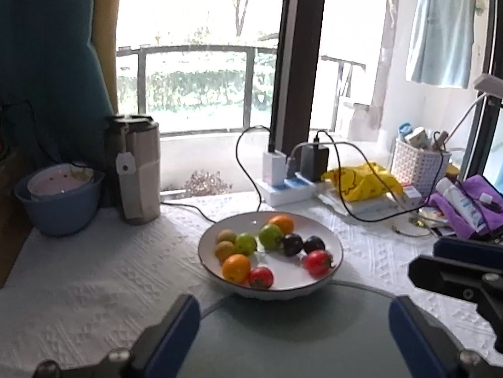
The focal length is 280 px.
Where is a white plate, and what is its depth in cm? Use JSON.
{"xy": [284, 269], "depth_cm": 33.8}
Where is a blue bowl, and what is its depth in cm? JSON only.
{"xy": [67, 213], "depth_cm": 31.1}
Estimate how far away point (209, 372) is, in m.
0.213
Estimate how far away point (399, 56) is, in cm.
187.1
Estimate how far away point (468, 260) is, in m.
0.146
